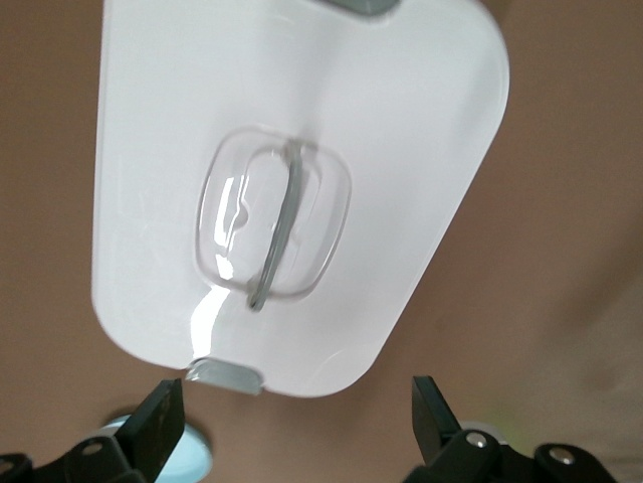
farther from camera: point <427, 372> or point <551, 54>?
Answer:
point <427, 372>
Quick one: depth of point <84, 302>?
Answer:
~0.494 m
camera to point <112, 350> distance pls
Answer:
~0.535 m
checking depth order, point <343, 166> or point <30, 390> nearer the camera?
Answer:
point <343, 166>
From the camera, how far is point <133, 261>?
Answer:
~0.283 m
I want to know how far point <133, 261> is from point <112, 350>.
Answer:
~0.324 m
